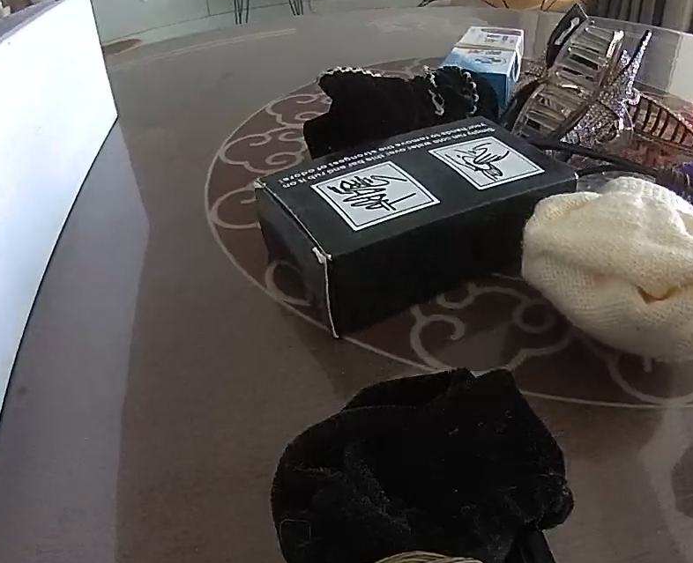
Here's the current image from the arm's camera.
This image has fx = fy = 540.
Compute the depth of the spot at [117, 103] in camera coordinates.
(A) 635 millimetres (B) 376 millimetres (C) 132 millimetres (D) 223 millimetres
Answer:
B
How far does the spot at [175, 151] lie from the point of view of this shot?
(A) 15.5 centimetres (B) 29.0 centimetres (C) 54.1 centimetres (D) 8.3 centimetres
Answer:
B
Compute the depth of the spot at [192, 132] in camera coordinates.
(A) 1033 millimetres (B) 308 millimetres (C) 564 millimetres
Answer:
B
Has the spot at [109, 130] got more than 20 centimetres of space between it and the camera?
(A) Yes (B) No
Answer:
A
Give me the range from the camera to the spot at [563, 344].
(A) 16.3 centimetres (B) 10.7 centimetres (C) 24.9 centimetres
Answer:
A
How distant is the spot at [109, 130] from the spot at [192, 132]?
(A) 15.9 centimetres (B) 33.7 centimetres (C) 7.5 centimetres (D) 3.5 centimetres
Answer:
C
